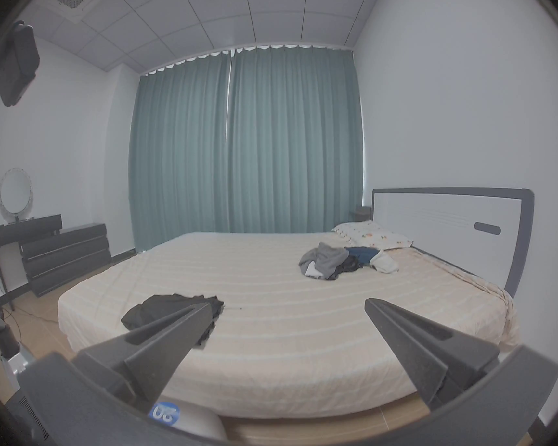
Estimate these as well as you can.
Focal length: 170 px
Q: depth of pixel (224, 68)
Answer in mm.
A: Roughly 1705 millimeters.
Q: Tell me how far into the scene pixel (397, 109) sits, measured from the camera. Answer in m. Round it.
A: Roughly 1.08 meters.
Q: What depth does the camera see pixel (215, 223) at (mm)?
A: Roughly 2049 millimeters.
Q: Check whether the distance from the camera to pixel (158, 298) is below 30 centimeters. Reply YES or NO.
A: NO.
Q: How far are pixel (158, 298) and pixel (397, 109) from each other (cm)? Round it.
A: Roughly 203 centimeters.
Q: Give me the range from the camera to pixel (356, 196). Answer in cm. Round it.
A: Roughly 197 centimeters.
